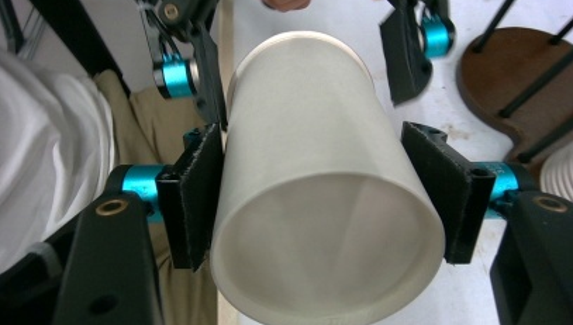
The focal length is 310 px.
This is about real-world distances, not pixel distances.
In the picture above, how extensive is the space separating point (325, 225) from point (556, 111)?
254 mm

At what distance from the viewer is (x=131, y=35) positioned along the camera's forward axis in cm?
106.1

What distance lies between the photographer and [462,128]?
240mm

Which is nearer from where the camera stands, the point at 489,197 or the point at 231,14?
the point at 489,197

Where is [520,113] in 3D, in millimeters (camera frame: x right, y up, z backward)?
(178, 37, -230)

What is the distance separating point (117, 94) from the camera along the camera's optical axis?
36.3cm

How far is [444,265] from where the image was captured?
200mm

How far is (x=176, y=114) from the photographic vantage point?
0.373 metres

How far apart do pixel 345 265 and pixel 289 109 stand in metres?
0.044

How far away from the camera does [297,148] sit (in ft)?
0.235

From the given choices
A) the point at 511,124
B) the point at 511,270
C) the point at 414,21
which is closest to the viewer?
the point at 511,270

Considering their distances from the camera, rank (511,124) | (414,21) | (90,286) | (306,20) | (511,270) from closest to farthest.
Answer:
(90,286), (511,270), (414,21), (511,124), (306,20)

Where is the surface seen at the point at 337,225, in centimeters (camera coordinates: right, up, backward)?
(1.2, -1.5, -7.3)

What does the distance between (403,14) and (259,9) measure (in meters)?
0.230

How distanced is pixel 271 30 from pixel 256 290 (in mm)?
270

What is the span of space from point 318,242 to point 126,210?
4.5cm

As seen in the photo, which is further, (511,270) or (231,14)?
(231,14)

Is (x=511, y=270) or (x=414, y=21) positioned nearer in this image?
(x=511, y=270)

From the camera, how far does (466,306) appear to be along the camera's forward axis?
0.626 ft

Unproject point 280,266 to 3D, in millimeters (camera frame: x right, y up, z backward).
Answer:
(-1, -27, -79)

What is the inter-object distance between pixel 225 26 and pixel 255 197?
285 millimetres

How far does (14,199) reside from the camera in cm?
24.2

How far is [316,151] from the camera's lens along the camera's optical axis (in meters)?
0.070
